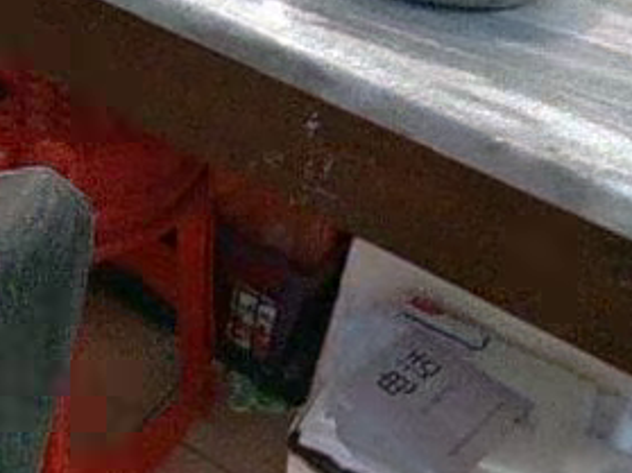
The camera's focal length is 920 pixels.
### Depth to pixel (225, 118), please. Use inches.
About 14.8 in.

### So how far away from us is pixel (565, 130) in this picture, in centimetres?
Roughly 32.1 cm.

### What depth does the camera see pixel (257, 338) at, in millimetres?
The camera is 1144 mm from pixel (257, 338).

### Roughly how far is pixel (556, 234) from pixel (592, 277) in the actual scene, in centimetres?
That's roughly 2.0 cm.

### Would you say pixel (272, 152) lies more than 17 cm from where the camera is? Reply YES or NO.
YES

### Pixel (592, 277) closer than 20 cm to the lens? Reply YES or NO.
NO

